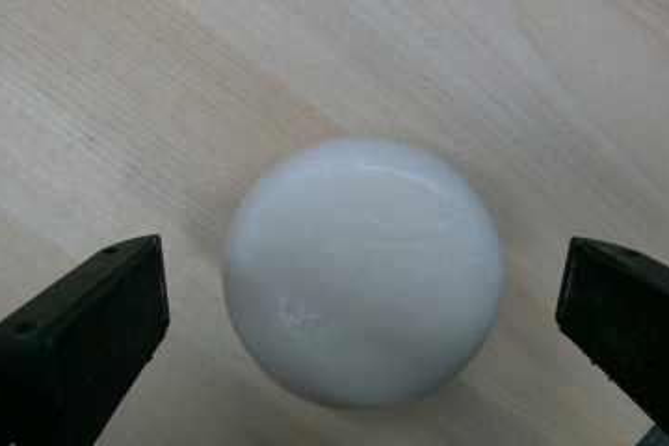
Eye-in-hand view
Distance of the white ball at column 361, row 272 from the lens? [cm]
9.5

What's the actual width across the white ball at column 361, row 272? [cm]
6.9

